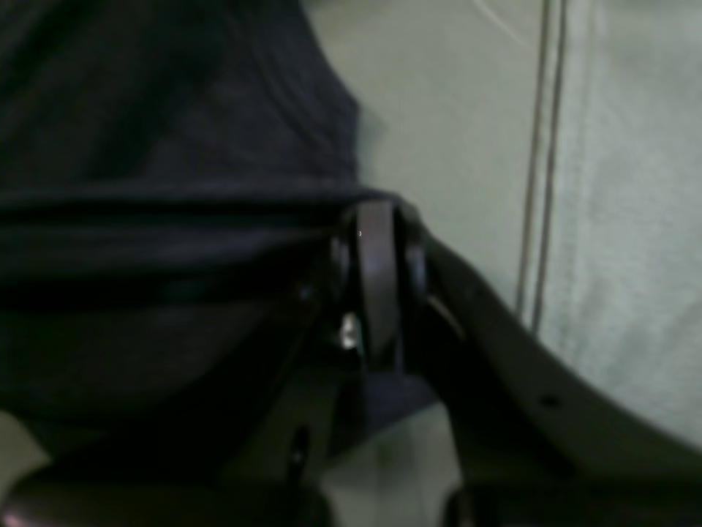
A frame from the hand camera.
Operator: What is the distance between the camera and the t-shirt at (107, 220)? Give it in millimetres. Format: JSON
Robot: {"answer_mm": 171}
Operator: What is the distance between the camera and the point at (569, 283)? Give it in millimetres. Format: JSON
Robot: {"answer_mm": 139}
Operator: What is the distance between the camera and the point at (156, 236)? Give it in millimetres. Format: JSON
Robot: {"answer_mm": 166}
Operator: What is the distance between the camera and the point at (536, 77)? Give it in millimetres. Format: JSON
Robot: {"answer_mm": 148}
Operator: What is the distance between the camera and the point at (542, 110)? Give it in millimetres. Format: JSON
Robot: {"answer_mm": 146}
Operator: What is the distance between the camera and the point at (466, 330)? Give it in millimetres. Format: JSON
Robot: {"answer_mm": 72}
